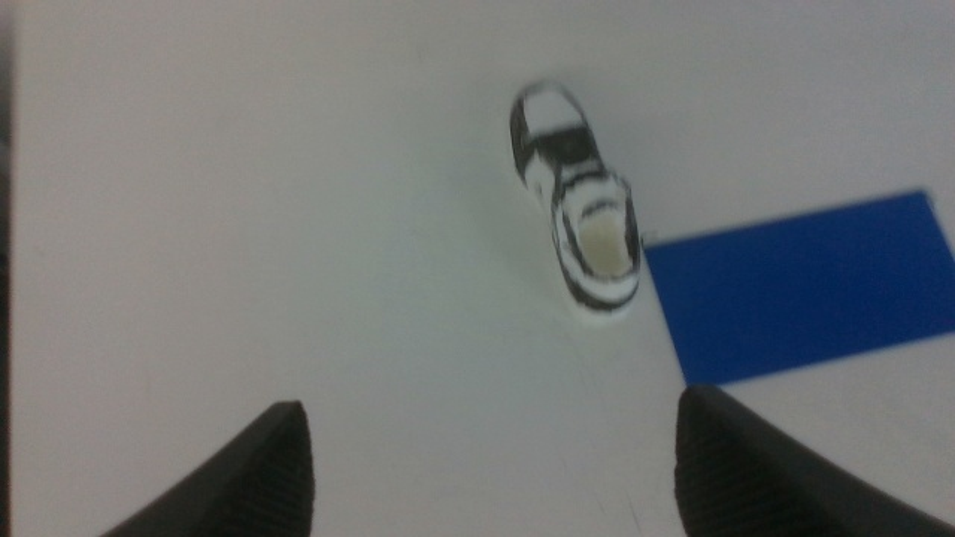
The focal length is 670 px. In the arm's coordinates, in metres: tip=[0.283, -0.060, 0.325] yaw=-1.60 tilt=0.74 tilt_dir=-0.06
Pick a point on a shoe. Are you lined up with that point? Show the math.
Shoe: at (582, 193)
Where the gripper would land, going straight down: (486, 496)
Offset right in the image ≈ 0.060 m
Offset up in the image ≈ 0.153 m
Image right, in the arm's axes = (cos(yaw), sin(yaw)) = (cos(-1.60), sin(-1.60)) = (-0.029, -1.000)
Image up, in the arm's axes = (-sin(yaw), cos(yaw)) = (1.000, -0.029)
Move = offset right × image right + offset up × image up = 0.060 × (-0.029, -1.000) + 0.153 × (1.000, -0.029) = (0.151, -0.064) m
Target = tip + move = (0.283, -0.060) + (0.151, -0.064) = (0.434, -0.124) m
Distance to move = √(0.151² + (-0.064)²) = 0.164 m
Lined up (within 0.02 m)? 0.164 ≥ 0.02, so no
